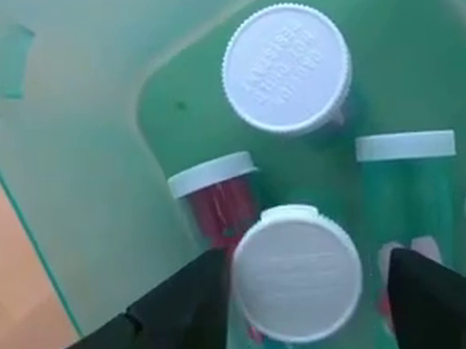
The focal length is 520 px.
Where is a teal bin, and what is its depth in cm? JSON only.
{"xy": [31, 133], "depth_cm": 20.3}
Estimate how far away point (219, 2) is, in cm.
18.3
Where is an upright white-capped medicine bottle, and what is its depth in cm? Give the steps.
Location: (299, 276)
Edge pixels: (246, 233), (346, 319)
Apparent span = √((346 − 246)² + (319 − 233)²) = 132 px
Real span ≈ 2.8 cm
Distance from the camera = focal length × real span ÷ apparent span = 520 × 2.8 ÷ 132 = 11.0 cm
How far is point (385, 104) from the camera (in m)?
0.17
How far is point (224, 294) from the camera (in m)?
0.09
